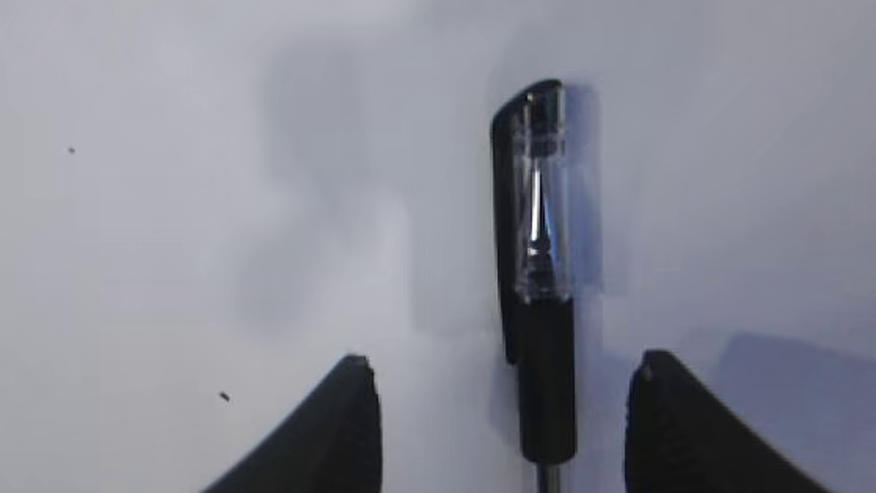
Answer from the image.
How much approach distance remains between the fingertips and the pen at (539, 275)? Answer: Counting only the direction the gripper points, the pen at (539, 275) is ahead of the jaw tips by 0.6 in.
Compute the lateral displacement of the pen at (539, 275) from the center of the fingertips. Answer: Compared with the fingertips, the pen at (539, 275) sits off to the side by 0.3 in right.
In the camera on the hand, the pen at (539, 275) is how much up or down from the gripper center line? Answer: In the wrist camera image, the vertical offset of the pen at (539, 275) from the gripper's pointing line is 0.4 in up.
